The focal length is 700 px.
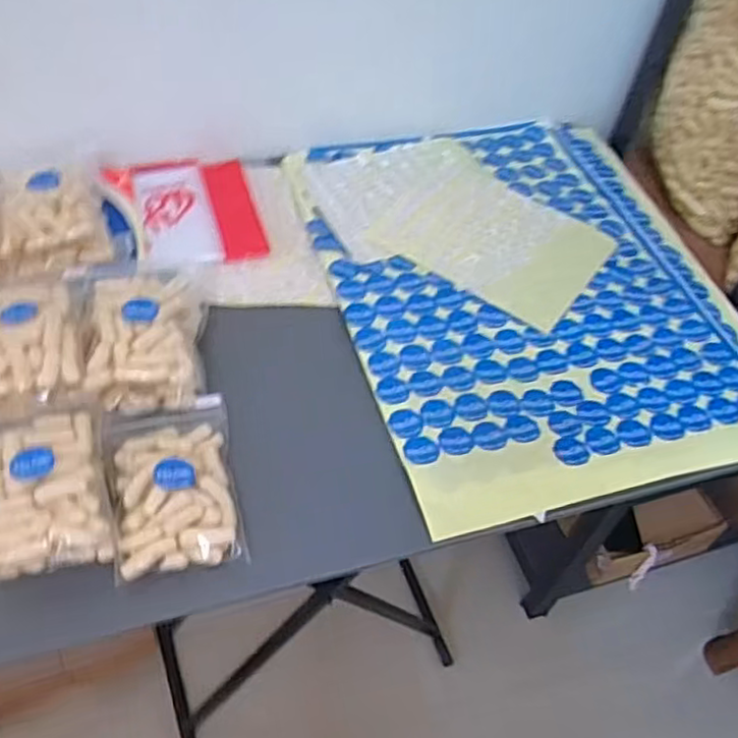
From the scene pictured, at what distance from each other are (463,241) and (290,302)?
0.190m

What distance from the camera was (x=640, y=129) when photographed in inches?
35.19

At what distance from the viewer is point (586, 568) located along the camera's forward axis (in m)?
1.353

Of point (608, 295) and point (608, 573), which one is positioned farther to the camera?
point (608, 573)

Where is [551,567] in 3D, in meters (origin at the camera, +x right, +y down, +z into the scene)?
(0.360, 0.397, 1.365)

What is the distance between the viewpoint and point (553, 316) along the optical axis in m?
0.666

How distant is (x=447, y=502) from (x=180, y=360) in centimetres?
23.5

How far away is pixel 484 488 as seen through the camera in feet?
1.788

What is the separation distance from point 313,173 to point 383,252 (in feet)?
0.482

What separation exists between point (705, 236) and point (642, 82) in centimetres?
19.7

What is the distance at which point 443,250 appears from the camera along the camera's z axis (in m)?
0.717

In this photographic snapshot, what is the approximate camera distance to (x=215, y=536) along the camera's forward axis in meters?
0.484

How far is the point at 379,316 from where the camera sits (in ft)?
2.145

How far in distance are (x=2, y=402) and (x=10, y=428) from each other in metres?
0.062

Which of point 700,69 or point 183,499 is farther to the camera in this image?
point 700,69

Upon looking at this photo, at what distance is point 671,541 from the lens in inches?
51.49

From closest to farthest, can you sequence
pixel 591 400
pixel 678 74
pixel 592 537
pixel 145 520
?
pixel 145 520 < pixel 591 400 < pixel 678 74 < pixel 592 537

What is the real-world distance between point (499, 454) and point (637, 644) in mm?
1168

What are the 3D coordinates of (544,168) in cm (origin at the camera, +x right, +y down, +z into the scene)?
(20.2, -22.9, 84.5)

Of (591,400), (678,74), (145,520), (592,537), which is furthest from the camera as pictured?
(592,537)

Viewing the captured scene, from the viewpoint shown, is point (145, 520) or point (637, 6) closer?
point (145, 520)

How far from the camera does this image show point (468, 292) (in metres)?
0.683

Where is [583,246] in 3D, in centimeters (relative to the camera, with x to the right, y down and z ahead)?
(21.7, -12.1, 73.2)
